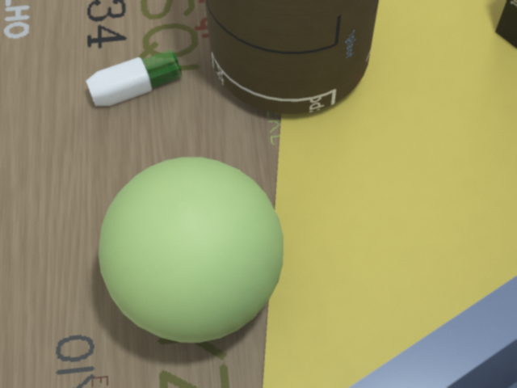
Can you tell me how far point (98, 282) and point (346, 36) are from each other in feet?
0.45

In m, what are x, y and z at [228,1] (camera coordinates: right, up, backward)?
(-0.011, 0.072, -0.303)

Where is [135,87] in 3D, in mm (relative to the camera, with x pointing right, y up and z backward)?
(-55, 47, -358)

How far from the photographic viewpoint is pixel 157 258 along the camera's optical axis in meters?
0.26

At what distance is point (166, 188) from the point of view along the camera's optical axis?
0.27 metres

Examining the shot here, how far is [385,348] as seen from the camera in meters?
0.31

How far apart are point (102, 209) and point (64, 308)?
4.5 cm

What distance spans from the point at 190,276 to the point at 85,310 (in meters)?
0.08

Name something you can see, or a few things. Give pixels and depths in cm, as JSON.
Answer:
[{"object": "ball", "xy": [191, 249], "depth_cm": 26.0}]

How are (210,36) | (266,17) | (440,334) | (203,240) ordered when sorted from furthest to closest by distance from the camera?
(210,36) → (266,17) → (203,240) → (440,334)

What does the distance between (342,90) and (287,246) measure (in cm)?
7.3

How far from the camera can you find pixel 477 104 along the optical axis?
0.36 metres

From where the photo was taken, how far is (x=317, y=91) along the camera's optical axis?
0.34 m

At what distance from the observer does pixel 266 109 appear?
351 millimetres

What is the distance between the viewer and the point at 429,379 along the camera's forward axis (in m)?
0.18

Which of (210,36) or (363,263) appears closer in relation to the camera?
(363,263)

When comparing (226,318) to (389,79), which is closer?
(226,318)

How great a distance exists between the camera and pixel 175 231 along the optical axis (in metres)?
0.26
